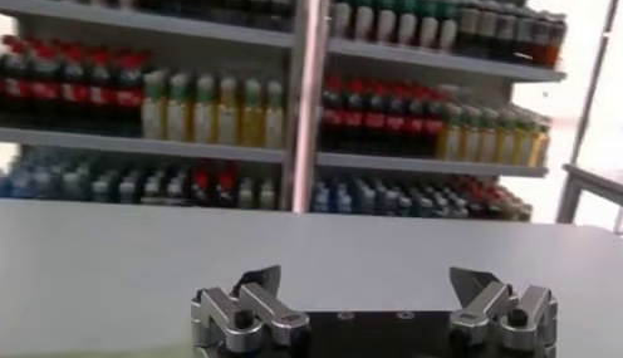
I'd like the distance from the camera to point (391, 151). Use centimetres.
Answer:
around 140 centimeters
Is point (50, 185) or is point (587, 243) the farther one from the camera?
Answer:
point (50, 185)
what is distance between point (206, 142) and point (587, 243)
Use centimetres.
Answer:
around 103 centimeters
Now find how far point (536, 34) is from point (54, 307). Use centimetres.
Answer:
around 155 centimeters
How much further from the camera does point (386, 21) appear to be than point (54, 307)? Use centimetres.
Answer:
around 92 centimeters
